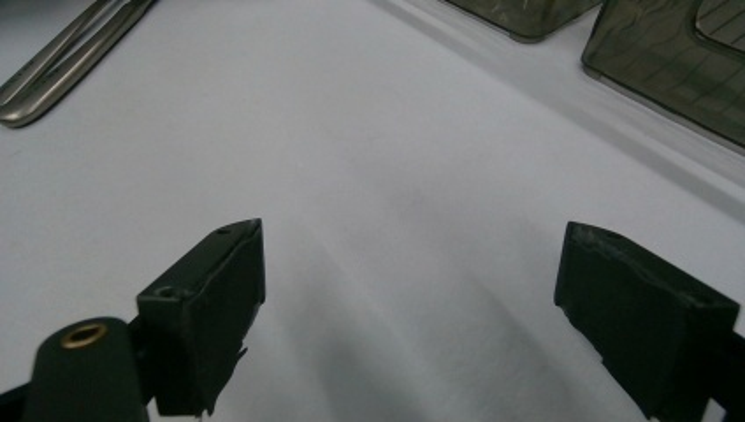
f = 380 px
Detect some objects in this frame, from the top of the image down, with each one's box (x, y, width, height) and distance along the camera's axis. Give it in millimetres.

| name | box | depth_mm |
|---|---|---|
| metal tongs | [0, 0, 155, 128] | 202 |
| dark translucent plastic tray | [582, 0, 163, 149] | 142 |

